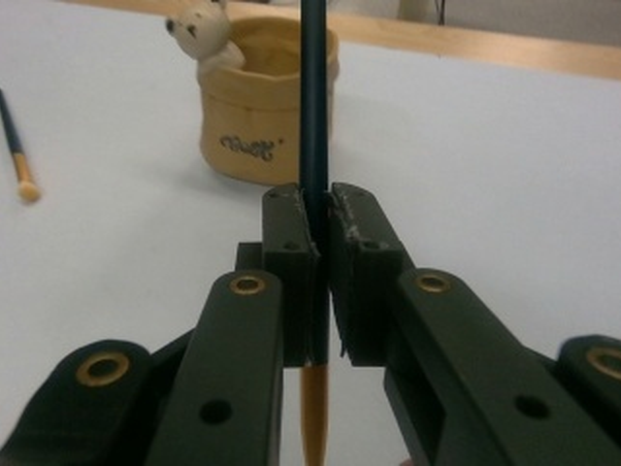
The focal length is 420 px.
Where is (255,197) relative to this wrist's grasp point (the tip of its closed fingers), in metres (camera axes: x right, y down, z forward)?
(-0.036, -0.029, 0.147)

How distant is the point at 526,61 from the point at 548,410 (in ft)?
1.356

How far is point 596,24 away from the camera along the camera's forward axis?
1916 mm

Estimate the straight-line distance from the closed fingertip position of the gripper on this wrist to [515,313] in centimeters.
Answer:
13.9

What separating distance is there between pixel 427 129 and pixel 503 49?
17.1 centimetres

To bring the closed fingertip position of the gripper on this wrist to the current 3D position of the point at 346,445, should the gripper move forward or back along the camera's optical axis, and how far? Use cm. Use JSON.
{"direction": "forward", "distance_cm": 5.7}

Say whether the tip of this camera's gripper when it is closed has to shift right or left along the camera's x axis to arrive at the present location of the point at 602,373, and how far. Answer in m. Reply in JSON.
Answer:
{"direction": "right", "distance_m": 0.038}

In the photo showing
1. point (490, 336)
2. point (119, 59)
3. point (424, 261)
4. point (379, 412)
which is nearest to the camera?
point (490, 336)

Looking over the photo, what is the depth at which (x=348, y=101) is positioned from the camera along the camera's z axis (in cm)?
32.5

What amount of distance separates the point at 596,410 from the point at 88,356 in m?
0.070

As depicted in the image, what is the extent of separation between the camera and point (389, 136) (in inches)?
11.72

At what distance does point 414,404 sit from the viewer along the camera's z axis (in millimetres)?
72

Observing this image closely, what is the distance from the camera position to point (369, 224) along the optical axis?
91 mm

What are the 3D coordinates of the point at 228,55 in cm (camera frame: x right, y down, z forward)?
(-4.2, -9.0, 21.0)

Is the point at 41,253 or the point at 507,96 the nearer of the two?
the point at 41,253

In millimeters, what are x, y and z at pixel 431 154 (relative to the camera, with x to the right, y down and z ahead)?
(80, -52, 286)

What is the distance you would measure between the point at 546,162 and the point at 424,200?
8.9 centimetres

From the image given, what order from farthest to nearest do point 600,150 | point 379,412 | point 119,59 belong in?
point 119,59 > point 600,150 > point 379,412

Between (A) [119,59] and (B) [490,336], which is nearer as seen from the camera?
(B) [490,336]

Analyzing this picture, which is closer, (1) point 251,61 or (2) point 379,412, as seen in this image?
(2) point 379,412

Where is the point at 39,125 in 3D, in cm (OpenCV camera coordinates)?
(-20.8, -8.3, 31.0)

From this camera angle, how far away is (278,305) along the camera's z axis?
69 millimetres

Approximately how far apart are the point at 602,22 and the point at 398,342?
95.54 inches

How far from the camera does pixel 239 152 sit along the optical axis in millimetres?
245

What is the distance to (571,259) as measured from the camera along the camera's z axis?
0.228 m

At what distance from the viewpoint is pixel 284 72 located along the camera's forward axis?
0.263m

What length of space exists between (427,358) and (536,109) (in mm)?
310
